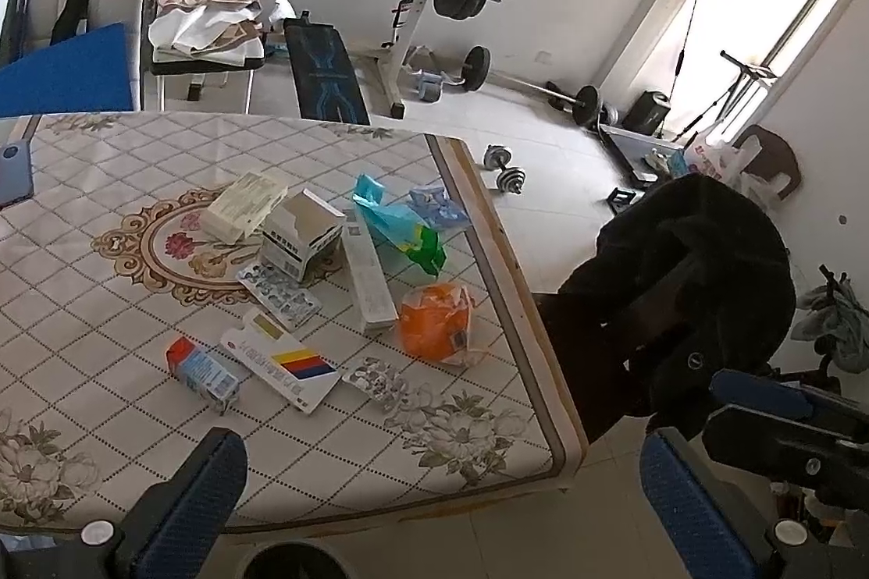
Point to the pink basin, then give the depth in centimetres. no pink basin in this image
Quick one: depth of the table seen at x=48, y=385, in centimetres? 41.7 centimetres
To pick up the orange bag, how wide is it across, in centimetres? 10.1 centimetres
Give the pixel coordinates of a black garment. x=680, y=291
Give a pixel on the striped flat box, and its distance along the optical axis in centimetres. x=287, y=367, 55.7 centimetres
